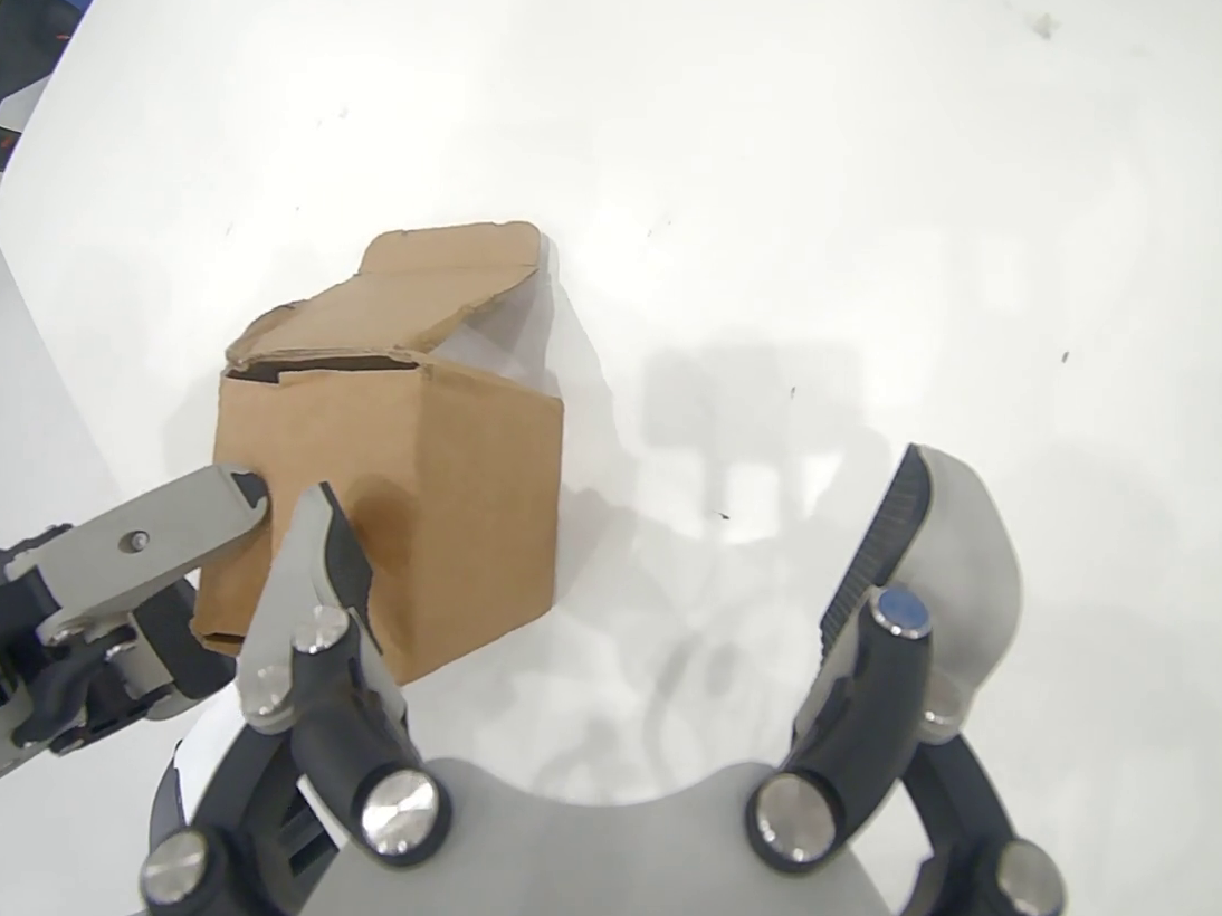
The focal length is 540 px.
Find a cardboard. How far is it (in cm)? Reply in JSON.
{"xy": [438, 458], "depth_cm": 13.9}
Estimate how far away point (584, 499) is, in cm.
20.1
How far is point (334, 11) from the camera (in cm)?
25.2
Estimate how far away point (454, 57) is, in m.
0.228
